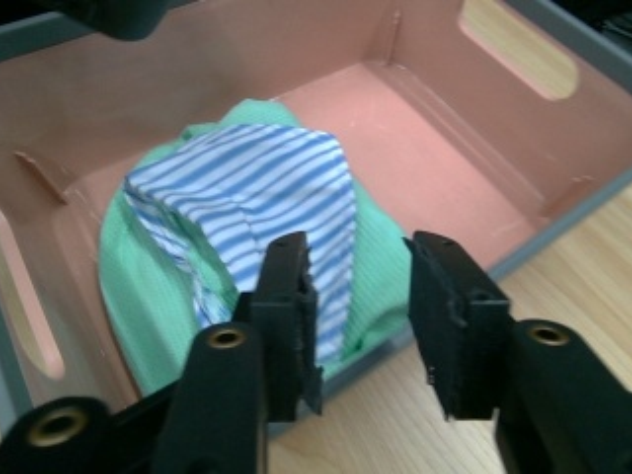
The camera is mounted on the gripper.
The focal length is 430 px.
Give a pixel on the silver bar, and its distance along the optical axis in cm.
can't see any silver bar
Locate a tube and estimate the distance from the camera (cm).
can't see any tube
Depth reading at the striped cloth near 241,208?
21.0 cm
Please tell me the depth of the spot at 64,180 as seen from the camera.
23.7 cm
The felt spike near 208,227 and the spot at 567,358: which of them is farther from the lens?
no felt spike visible
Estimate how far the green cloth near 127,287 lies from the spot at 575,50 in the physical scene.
24.7 cm
